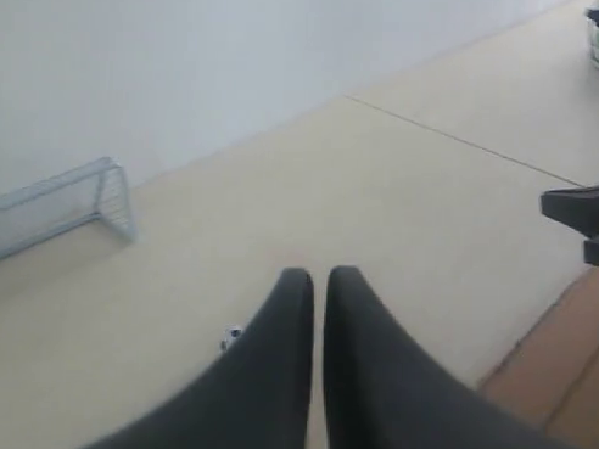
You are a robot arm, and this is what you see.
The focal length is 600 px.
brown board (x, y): (597, 352)
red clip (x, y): not in the image
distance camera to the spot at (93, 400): 61 cm
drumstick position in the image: no drumstick in this image
